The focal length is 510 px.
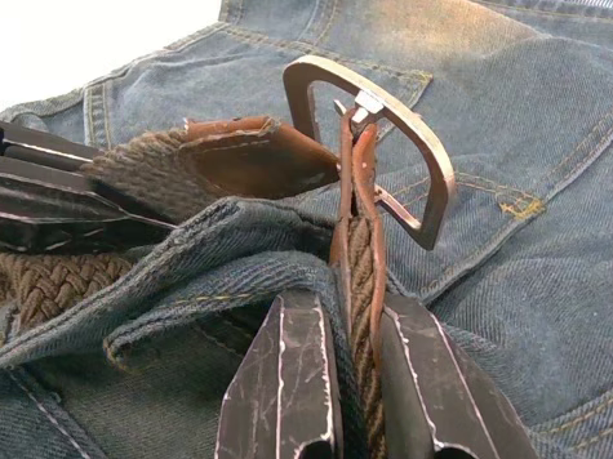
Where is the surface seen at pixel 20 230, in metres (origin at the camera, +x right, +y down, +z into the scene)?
(-0.072, 0.000, 0.127)

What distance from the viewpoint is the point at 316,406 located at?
2.46 inches

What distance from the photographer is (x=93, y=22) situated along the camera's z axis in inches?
13.40

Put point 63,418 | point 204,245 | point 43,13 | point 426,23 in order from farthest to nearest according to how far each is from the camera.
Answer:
point 43,13
point 426,23
point 63,418
point 204,245

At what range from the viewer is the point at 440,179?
104 mm

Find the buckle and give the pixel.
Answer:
[394, 142]

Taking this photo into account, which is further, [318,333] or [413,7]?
[413,7]

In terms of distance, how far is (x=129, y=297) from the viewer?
97mm

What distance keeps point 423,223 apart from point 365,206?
2.4 centimetres

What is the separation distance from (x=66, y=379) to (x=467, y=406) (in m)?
0.103

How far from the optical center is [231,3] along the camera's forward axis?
0.329 metres

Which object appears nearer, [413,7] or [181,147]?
[181,147]

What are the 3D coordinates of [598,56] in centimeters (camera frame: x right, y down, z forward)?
(15.0, -8.9, 25.8)

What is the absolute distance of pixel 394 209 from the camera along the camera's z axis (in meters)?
0.134

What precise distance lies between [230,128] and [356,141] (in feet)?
0.098

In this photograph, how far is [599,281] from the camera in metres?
0.159

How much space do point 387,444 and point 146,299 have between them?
0.053m

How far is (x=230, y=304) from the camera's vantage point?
0.097m
